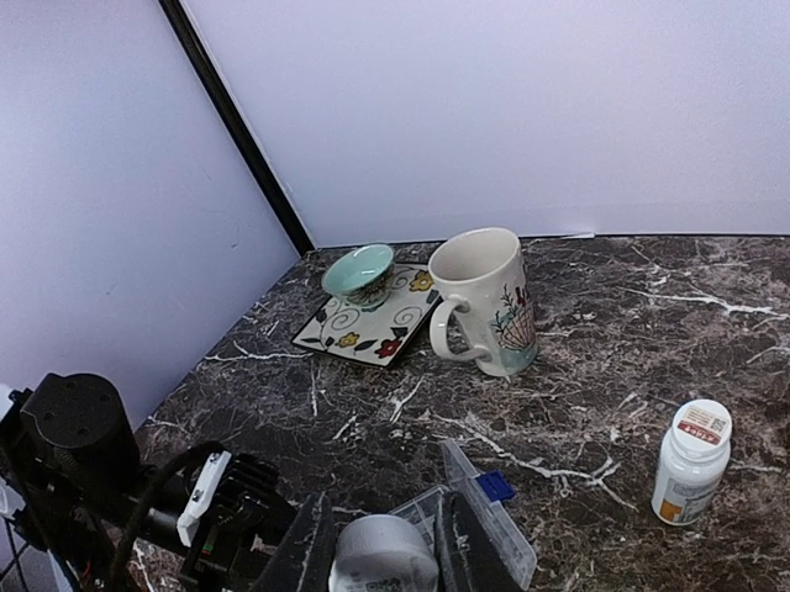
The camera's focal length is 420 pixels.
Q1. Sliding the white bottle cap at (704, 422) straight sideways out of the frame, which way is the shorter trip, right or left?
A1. right

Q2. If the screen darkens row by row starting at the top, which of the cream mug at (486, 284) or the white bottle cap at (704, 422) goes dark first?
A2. the cream mug

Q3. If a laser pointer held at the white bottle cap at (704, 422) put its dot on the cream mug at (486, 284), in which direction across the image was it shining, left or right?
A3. left

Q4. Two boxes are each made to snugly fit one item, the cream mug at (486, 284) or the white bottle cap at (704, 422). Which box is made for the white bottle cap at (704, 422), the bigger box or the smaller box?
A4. the smaller box

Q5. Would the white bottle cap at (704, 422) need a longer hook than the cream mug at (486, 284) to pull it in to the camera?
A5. no

